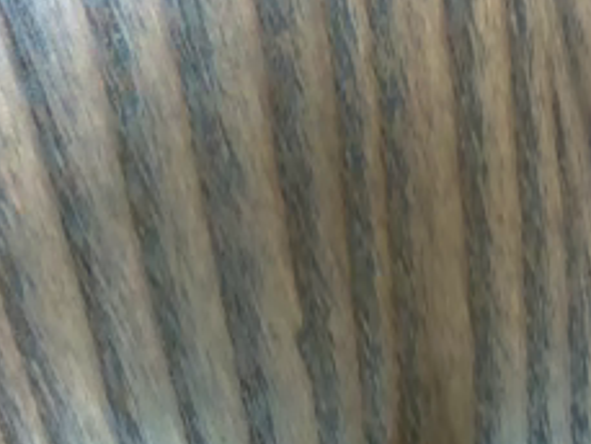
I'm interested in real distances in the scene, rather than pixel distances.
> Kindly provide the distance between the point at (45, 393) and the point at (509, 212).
5.1 centimetres
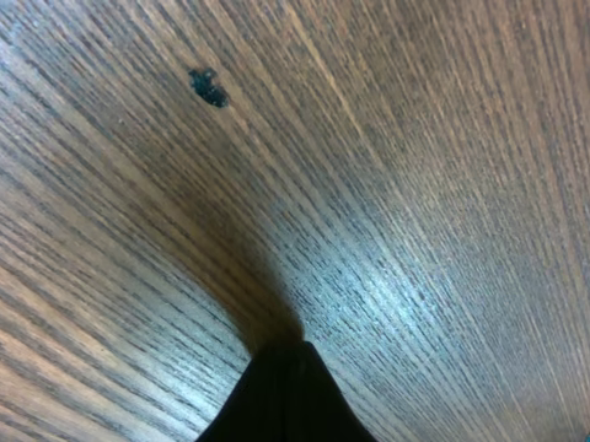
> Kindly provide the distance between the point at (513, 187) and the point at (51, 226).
9.4 centimetres
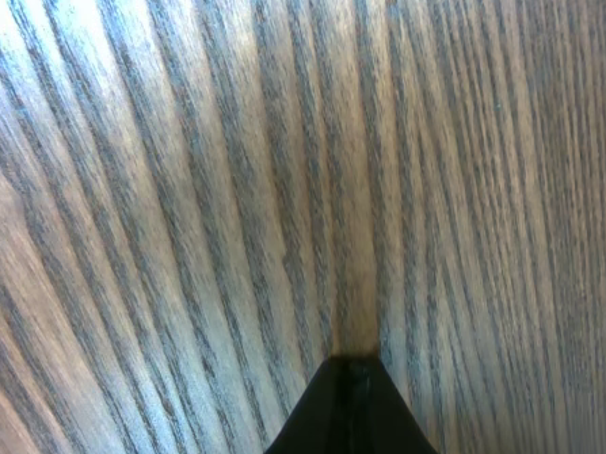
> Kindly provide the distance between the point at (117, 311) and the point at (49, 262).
1.5 centimetres
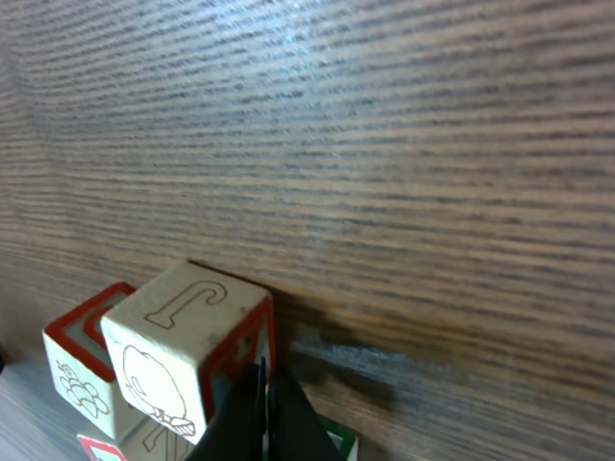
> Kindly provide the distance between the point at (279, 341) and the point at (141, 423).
6.1 centimetres
